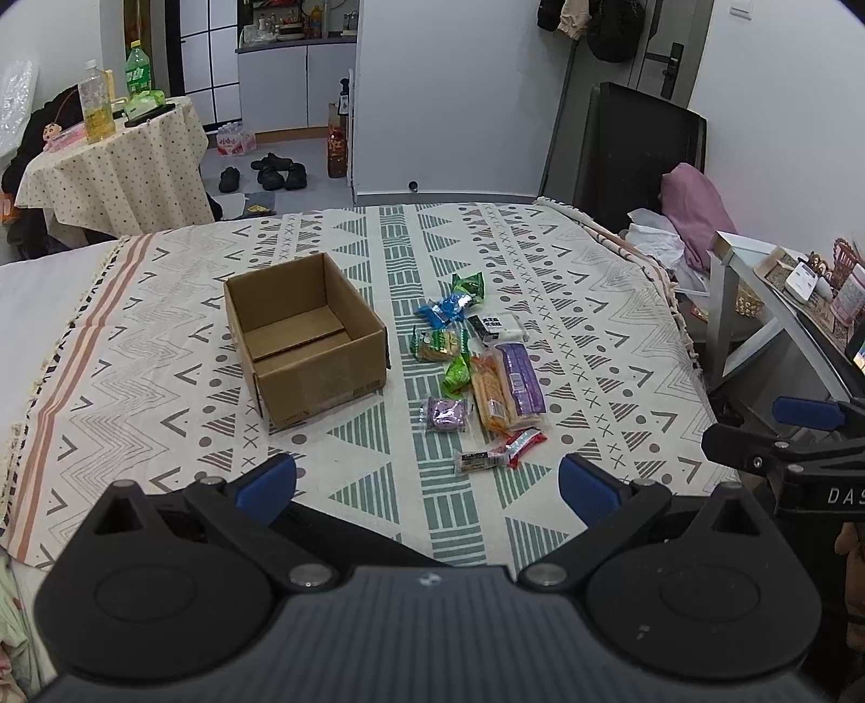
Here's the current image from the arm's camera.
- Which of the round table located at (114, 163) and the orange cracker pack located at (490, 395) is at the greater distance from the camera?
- the round table
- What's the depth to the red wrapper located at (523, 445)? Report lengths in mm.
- 447 millimeters
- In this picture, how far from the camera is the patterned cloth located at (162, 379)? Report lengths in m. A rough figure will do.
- 0.47 meters
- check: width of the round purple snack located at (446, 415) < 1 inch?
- nope
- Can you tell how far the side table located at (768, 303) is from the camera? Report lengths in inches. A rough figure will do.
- 16 inches
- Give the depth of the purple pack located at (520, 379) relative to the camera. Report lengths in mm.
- 481 millimeters
